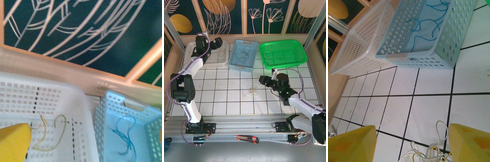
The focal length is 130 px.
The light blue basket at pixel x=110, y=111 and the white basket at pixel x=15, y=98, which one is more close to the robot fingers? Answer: The white basket
